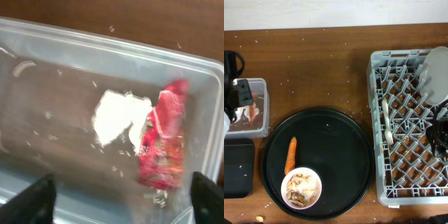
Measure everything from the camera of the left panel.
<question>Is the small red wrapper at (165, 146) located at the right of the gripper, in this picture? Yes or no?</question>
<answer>Yes</answer>
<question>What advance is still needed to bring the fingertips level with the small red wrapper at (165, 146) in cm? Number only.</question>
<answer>16.4</answer>
